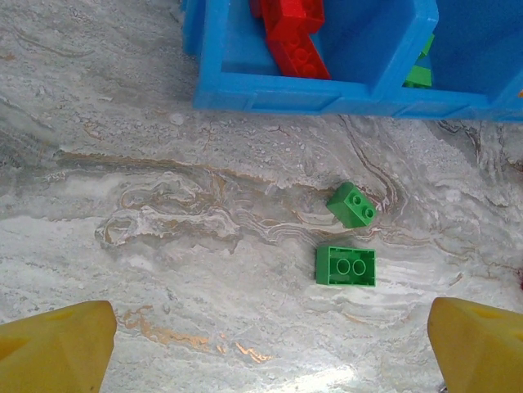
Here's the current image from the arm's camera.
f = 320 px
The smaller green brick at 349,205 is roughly 4.2 cm across.
